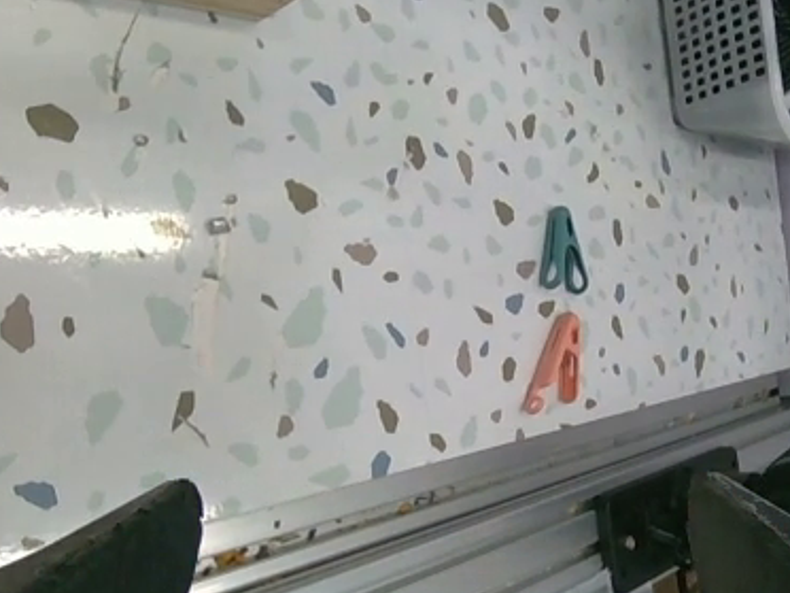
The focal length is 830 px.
> To approach the teal clip from its side facing toward the gripper, should you come in from the left or right, in the camera's view?
left
> If a level laser beam moves upward across the image from its bottom, which of the salmon peg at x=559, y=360 or the teal clip does it cross first?
the salmon peg
> Assuming x increases rightward, does the salmon peg have a larger x-coordinate than the image's centre pixel?
yes
> Zoomed in at the top of this image and scrolling down, which of the teal clip or the salmon peg comes into view first?
the teal clip
> Would you disagree or agree with calling it a mistake to say the salmon peg is right of the gripper from the camera's view?
disagree
